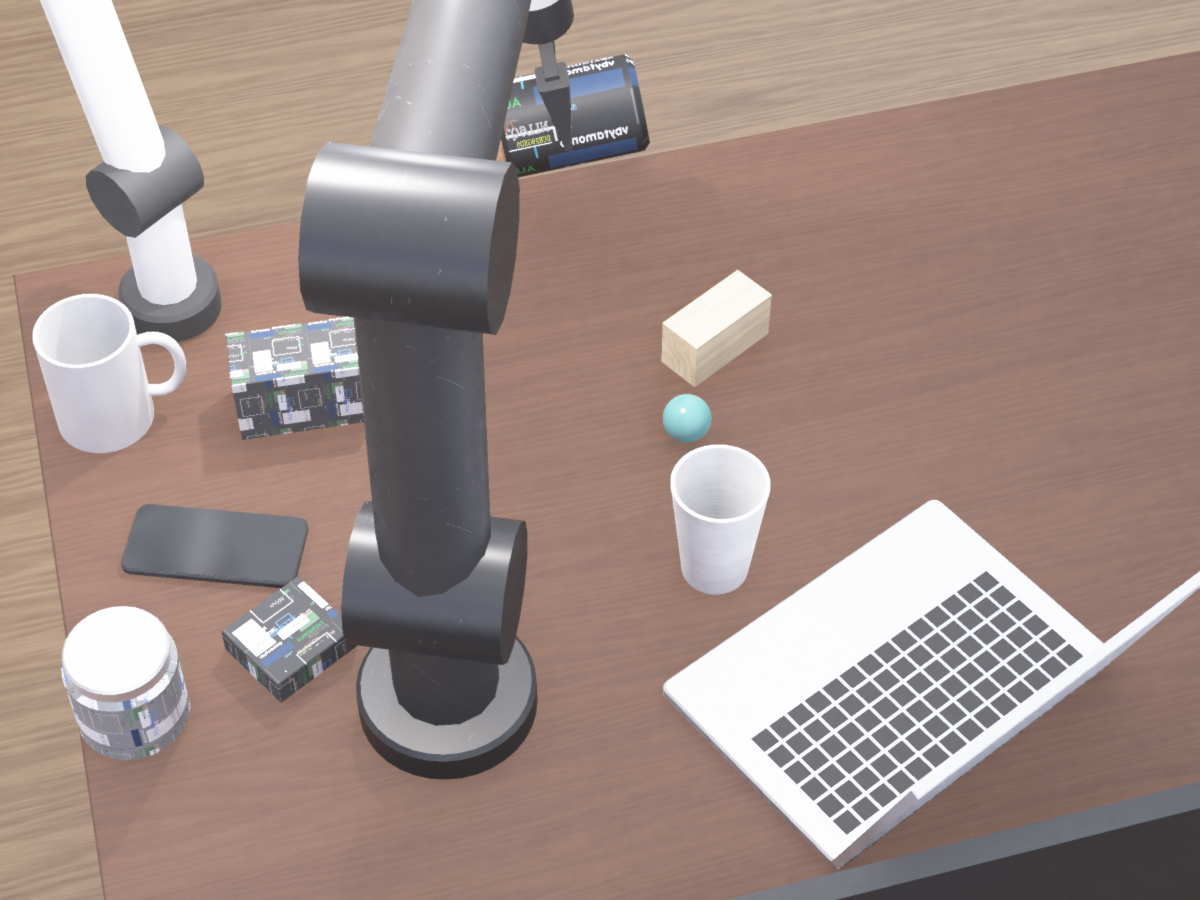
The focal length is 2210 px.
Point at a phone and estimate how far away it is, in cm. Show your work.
Position in the image: (215, 545)
Edges: (128, 538), (302, 553)
Apparent span = √((302 - 128)² + (553 - 538)²) = 175 px
True span ≈ 15.1 cm
Depth = focal length · true span / apparent span = 2210 · 15.1 / 175 = 190.7 cm
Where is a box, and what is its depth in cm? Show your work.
Position in the image: (287, 639)
Edges: (247, 670), (331, 607)
Apparent span = √((331 - 247)² + (670 - 607)²) = 105 px
True span ≈ 8.5 cm
Depth = focal length · true span / apparent span = 2210 · 8.5 / 105 = 178.9 cm
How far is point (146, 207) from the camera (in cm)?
189.9
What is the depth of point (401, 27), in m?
3.47
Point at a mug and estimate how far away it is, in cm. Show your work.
Position in the image: (106, 387)
Edges: (34, 330), (153, 414)
Apparent span = √((153 - 34)² + (414 - 330)²) = 146 px
True span ≈ 12.9 cm
Depth = focal length · true span / apparent span = 2210 · 12.9 / 146 = 195.3 cm
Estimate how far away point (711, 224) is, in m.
2.13
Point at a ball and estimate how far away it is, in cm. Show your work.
Position in the image: (687, 418)
Edges: (670, 401), (703, 434)
Apparent span = √((703 - 670)² + (434 - 401)²) = 47 px
True span ≈ 4.1 cm
Depth = focal length · true span / apparent span = 2210 · 4.1 / 47 = 192.8 cm
